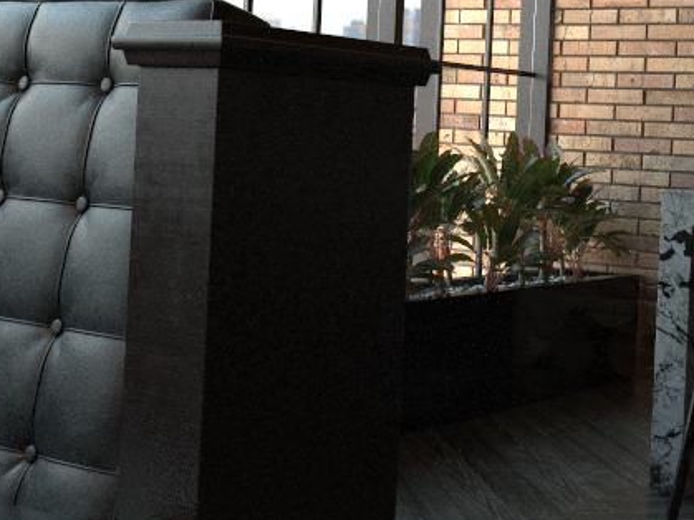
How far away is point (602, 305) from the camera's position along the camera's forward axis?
6.20 meters

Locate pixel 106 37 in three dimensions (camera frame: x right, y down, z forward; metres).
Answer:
(-0.35, -0.32, 2.12)

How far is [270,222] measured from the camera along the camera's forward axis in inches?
75.9

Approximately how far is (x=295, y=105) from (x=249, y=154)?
111 mm

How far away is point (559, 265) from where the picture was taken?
6727mm

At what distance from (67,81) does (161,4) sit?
0.19 m

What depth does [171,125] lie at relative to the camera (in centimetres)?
187

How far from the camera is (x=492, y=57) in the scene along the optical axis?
254 inches

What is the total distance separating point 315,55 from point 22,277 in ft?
1.80

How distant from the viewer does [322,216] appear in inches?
79.3

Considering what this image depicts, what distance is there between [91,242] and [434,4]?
4.18 meters

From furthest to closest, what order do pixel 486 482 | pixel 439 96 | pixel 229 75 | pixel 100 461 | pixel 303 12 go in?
pixel 439 96, pixel 303 12, pixel 486 482, pixel 100 461, pixel 229 75

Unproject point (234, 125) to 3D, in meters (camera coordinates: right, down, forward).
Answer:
(-0.14, -0.17, 1.85)

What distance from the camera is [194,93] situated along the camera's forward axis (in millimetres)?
1850

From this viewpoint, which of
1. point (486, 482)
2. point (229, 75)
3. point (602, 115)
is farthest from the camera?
point (602, 115)

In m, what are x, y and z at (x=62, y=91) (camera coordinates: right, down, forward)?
(-0.41, -0.25, 2.15)

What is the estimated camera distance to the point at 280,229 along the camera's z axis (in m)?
1.95

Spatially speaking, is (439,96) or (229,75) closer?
(229,75)

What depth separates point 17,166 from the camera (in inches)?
85.7

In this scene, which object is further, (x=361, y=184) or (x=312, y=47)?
(x=361, y=184)

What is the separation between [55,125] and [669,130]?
4615 millimetres

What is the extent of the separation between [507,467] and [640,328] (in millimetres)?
2025

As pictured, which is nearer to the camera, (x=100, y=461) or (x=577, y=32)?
(x=100, y=461)
